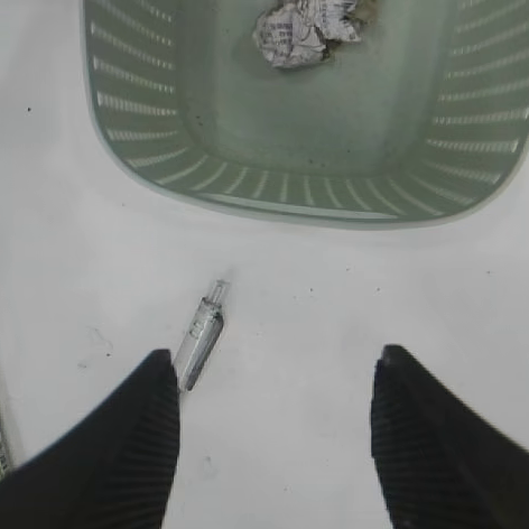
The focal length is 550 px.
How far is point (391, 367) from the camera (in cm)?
10.5
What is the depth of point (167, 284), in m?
0.282
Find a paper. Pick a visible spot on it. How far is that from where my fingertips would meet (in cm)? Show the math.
Where the fingertips would meet: at (271, 362), depth ≈ 12.1 cm
Paper: at (295, 34), depth ≈ 24.4 cm
Forward = object depth - fingertip depth = 24.4 - 12.1 = 12.3 cm
Right of the fingertips ≈ 0.9 cm
Down from the fingertips ≈ -12.0 cm
Straight-line distance = √(forward² + right² + down²) = √(12.3² + 0.9² + (-12.0)²) = 17.2 cm
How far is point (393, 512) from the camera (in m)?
0.105
